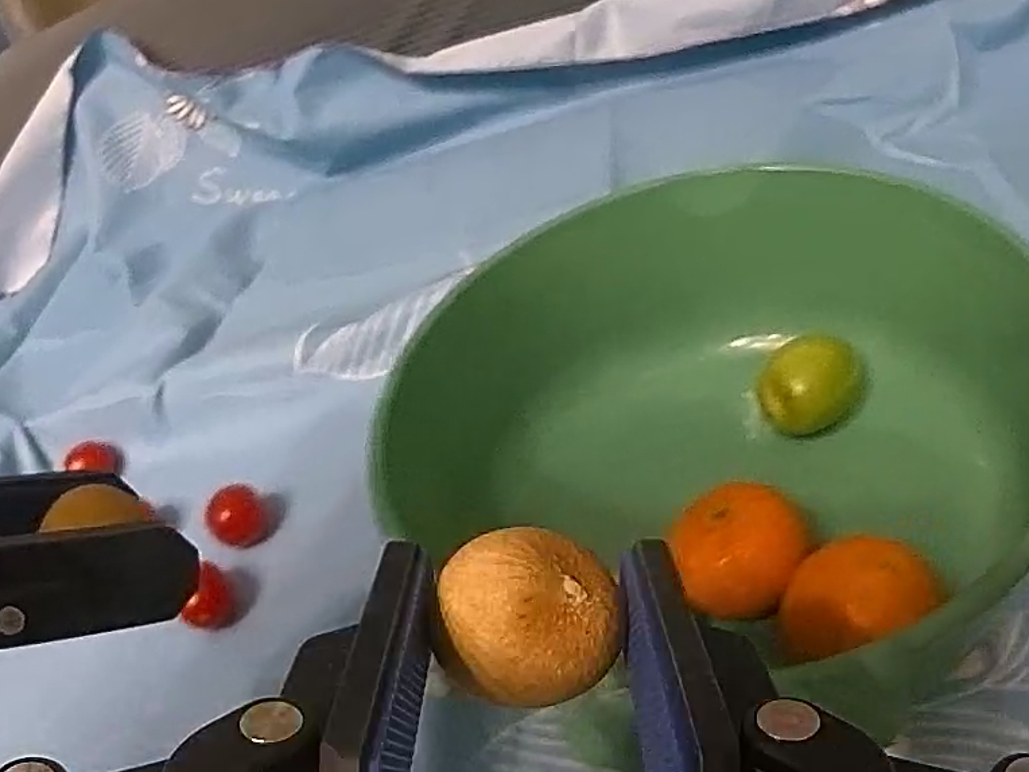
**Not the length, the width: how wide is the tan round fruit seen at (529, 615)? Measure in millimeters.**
It's about 24 mm across.

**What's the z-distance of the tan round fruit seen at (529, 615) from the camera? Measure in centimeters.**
It's 10.4 cm away.

